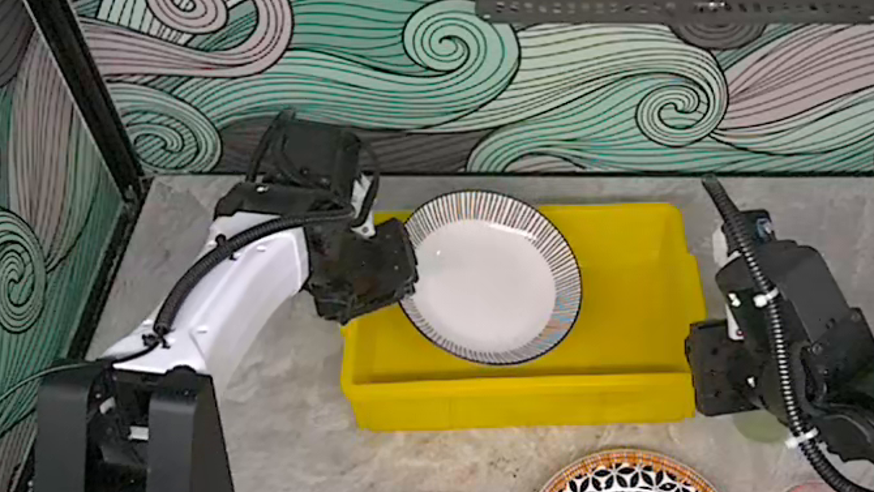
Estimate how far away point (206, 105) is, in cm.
118.7
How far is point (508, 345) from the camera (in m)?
0.938
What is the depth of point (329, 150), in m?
0.770
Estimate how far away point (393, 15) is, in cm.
109.8
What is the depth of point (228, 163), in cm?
126.1
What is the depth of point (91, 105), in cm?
115.1
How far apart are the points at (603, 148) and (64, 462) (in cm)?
83.9
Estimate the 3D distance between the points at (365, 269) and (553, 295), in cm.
24.0
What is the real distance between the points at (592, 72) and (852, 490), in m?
0.716
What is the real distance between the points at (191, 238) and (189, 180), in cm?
10.1
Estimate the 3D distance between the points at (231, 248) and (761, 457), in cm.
59.4
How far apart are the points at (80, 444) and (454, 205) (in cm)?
54.0
